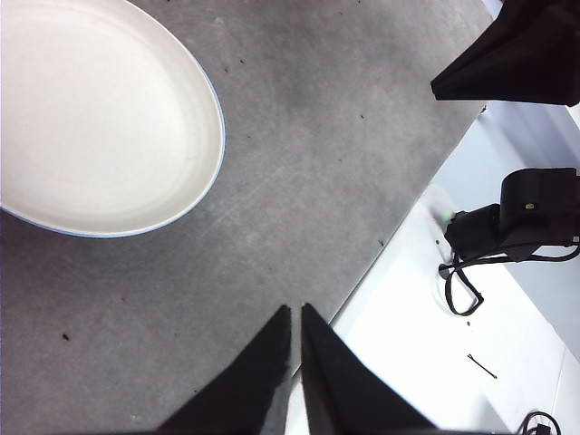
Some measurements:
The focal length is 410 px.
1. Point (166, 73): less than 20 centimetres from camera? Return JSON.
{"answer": false}
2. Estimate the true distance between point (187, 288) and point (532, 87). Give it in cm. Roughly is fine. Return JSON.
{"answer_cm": 28}
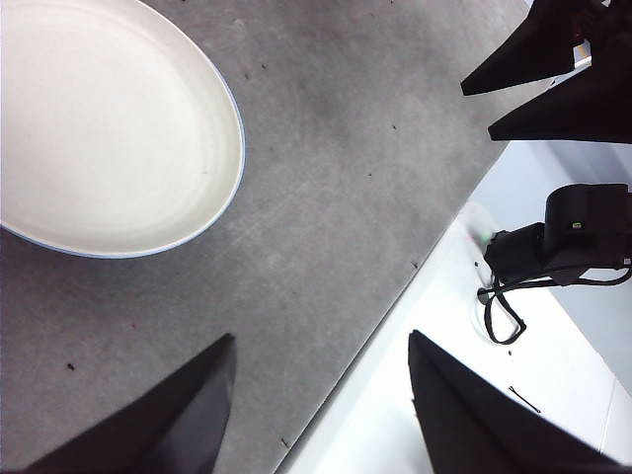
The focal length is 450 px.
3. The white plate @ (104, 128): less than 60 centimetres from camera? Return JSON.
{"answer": true}
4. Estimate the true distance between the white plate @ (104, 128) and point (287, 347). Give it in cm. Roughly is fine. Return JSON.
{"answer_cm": 21}
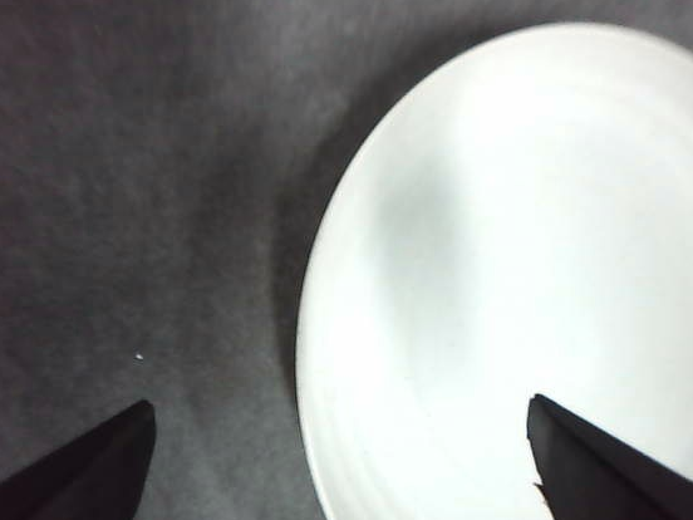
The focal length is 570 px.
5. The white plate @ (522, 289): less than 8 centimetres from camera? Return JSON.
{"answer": false}
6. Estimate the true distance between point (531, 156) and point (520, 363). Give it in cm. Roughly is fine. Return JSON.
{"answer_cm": 7}
